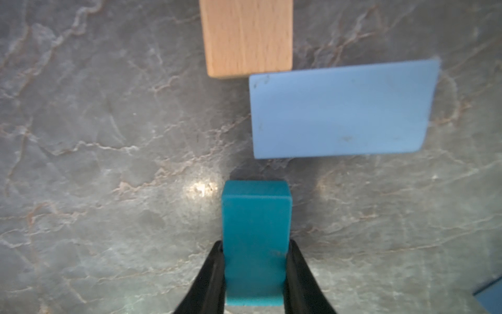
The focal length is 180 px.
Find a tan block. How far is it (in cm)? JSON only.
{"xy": [247, 37], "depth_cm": 5.7}
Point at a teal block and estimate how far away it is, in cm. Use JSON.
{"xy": [257, 217], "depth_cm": 7.8}
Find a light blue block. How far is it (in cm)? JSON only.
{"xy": [339, 109], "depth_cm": 6.1}
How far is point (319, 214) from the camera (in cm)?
9.0
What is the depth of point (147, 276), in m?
0.11
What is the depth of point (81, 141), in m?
0.09
